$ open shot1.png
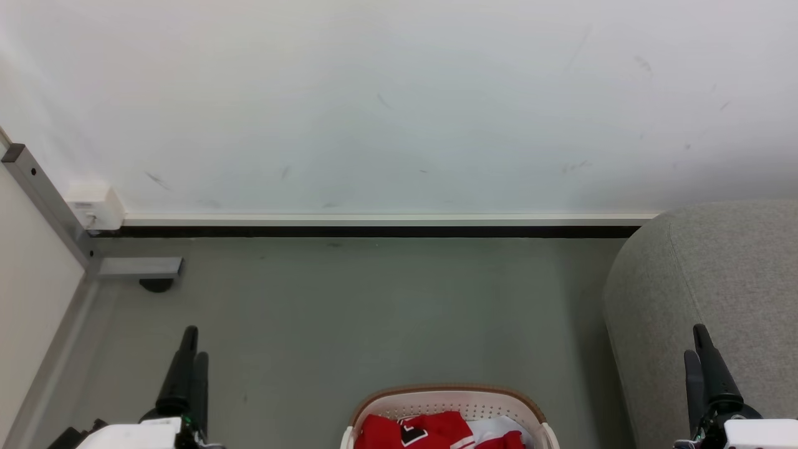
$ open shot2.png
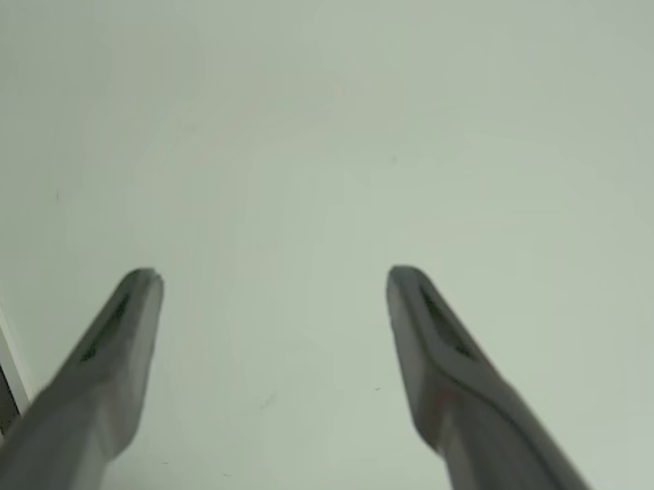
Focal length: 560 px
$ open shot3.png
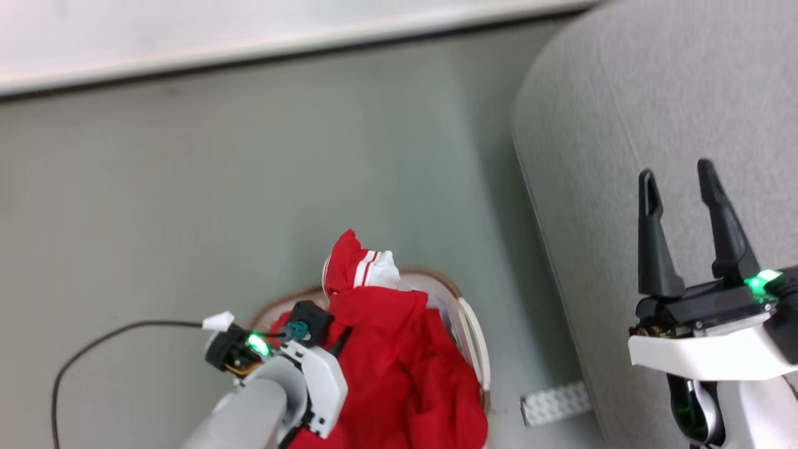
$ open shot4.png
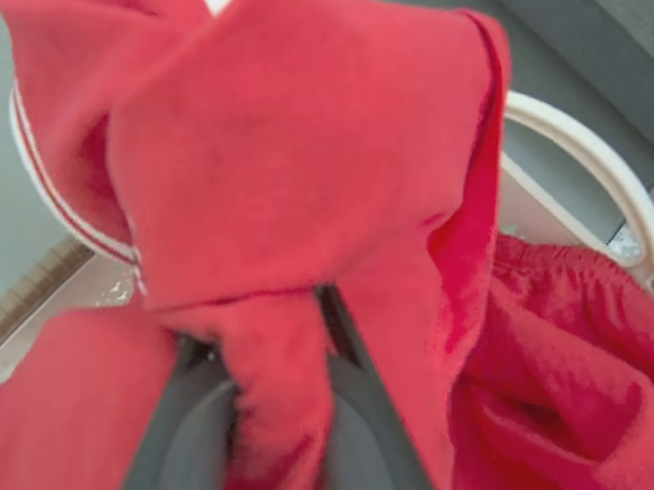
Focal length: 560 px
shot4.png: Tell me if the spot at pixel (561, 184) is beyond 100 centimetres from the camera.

nope

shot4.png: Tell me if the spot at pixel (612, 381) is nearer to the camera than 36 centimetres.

yep

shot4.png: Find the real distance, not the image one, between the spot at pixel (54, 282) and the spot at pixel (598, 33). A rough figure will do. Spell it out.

thirty-four centimetres

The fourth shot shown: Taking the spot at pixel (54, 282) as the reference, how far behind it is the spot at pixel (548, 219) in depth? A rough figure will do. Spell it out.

six centimetres

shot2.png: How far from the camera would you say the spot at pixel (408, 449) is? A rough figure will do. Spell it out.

eighty-nine centimetres

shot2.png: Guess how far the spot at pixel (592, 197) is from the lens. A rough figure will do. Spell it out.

seventy centimetres

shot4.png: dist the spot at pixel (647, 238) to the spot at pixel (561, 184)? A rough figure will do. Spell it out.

twenty-two centimetres

